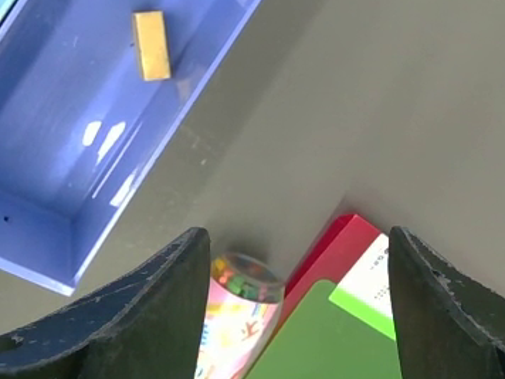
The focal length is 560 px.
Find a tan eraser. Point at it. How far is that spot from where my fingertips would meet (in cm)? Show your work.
Where the fingertips would meet: pixel (298, 237), depth ~ 14.9 cm
Tan eraser: pixel (149, 30), depth ~ 26.2 cm
Ahead = object depth - fingertip depth = 26.2 - 14.9 = 11.3 cm
Right of the fingertips ~ -7.3 cm
Down from the fingertips ~ -8.2 cm
Distance = sqrt(ahead**2 + right**2 + down**2) = sqrt(11.3**2 + (-7.3)**2 + (-8.2)**2) = 15.8 cm
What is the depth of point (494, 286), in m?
0.407
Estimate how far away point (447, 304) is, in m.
0.092
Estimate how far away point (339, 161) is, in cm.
34.0
